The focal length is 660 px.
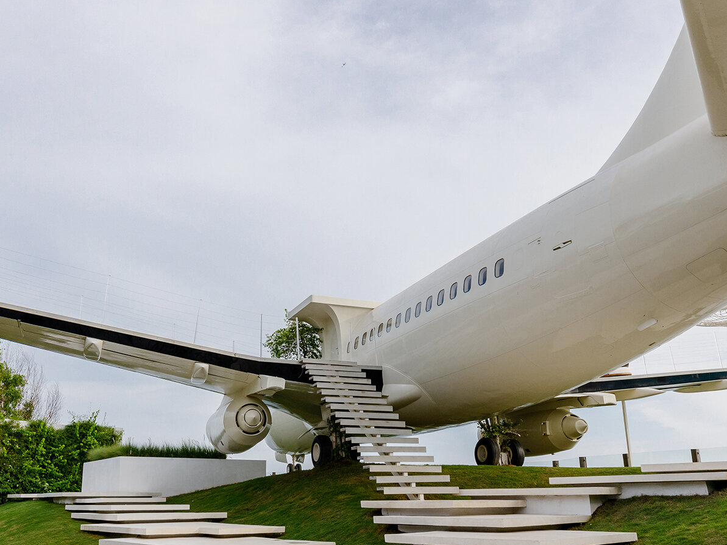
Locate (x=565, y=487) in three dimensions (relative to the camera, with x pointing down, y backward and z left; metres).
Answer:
(2.67, -8.01, -2.50)

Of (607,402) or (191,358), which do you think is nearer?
(191,358)

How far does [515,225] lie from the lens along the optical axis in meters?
10.6

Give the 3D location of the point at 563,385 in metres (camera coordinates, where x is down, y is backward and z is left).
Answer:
(1.87, -10.73, -3.28)

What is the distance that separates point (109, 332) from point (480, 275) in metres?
7.61

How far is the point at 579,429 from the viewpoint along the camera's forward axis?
16.3 meters

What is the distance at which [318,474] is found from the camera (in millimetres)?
13945

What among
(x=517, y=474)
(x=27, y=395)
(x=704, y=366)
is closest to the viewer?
(x=517, y=474)

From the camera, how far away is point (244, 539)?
9.15 metres

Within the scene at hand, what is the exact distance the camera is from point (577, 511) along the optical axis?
766 cm

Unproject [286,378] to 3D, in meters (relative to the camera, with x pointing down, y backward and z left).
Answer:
(2.34, -14.24, 1.70)

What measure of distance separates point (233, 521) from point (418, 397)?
4.32 meters

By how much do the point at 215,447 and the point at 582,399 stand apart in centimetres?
930

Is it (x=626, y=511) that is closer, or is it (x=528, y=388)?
(x=626, y=511)

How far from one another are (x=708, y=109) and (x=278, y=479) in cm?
1166

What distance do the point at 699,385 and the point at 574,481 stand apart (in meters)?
9.50

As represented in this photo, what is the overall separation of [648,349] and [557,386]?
1.98 metres

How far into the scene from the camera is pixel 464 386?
12.0 m

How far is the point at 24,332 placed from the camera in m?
13.2

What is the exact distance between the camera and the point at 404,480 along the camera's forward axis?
10188 mm

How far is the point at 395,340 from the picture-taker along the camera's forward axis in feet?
44.8

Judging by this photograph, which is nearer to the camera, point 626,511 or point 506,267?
point 626,511

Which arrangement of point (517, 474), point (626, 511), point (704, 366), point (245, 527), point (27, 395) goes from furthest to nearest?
point (27, 395) → point (704, 366) → point (517, 474) → point (245, 527) → point (626, 511)
